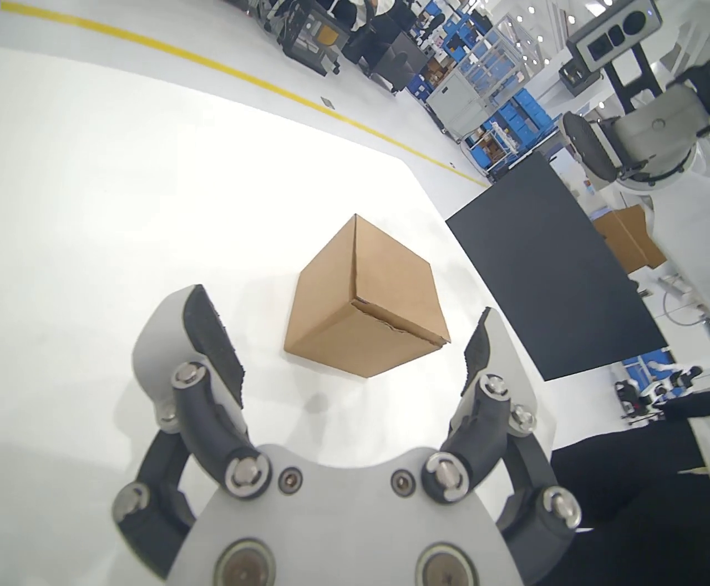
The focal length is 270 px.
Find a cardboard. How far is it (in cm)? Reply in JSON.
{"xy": [366, 312], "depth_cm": 15.0}
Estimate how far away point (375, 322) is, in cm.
15.5
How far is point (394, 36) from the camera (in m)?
3.293
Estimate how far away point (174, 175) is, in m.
0.210
